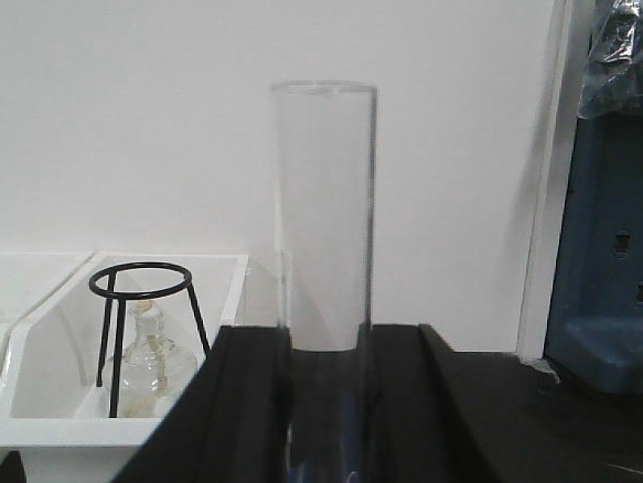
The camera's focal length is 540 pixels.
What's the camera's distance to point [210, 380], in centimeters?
9.5 centimeters
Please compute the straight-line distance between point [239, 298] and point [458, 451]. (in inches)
16.4 inches
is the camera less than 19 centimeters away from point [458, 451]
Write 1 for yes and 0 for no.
1
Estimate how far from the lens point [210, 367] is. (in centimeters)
9.9 centimeters
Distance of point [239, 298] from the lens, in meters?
0.485 meters
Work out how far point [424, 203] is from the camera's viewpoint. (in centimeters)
59.0 centimeters
